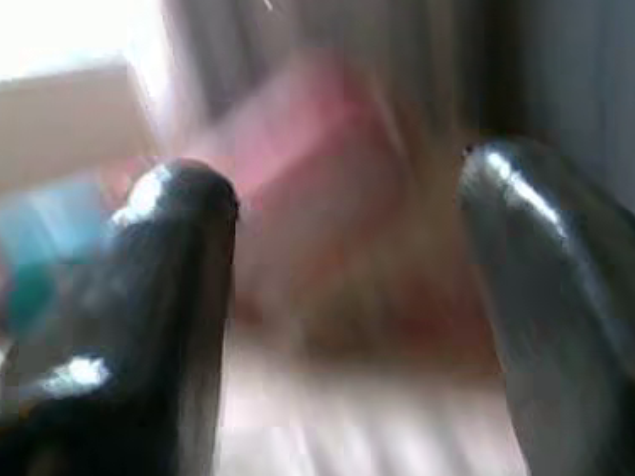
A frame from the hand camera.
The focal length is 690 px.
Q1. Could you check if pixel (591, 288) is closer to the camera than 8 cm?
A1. yes

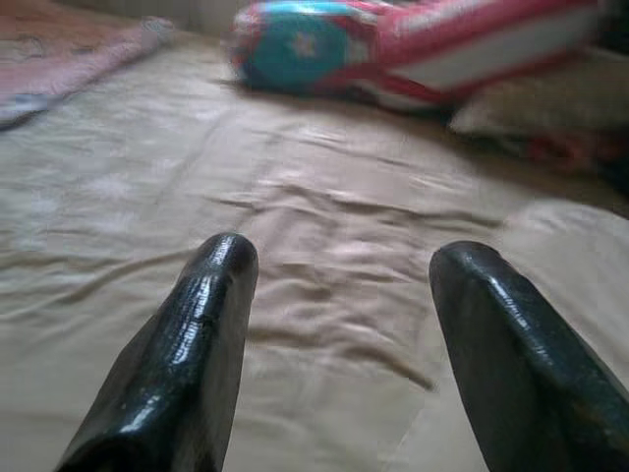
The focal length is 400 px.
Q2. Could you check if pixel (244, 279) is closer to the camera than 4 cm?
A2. no

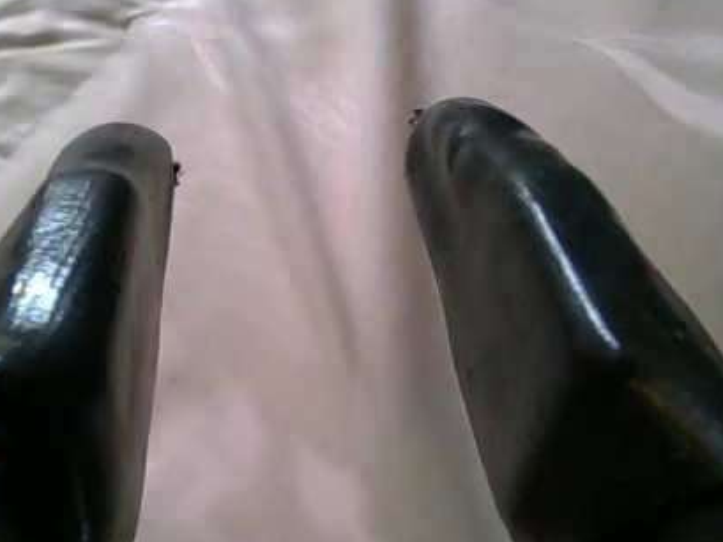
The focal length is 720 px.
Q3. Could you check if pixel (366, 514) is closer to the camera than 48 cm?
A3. yes

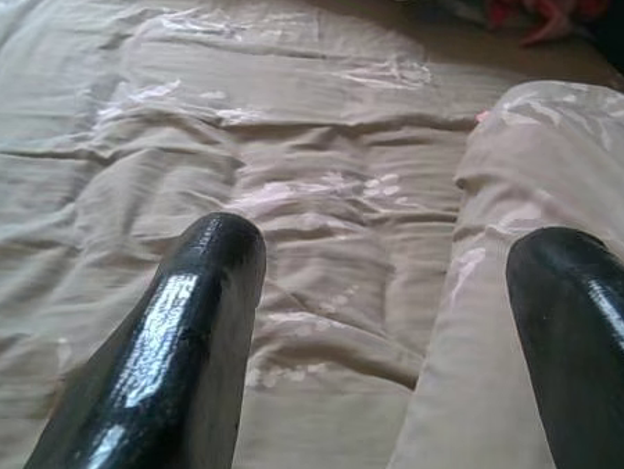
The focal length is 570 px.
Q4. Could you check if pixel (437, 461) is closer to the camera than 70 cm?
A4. yes

